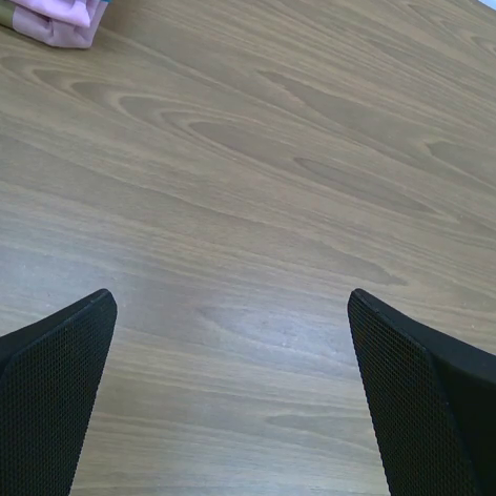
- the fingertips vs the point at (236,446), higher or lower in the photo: Higher
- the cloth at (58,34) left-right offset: Left: 130 millimeters
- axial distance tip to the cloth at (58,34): 228 millimeters
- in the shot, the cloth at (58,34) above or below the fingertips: Above
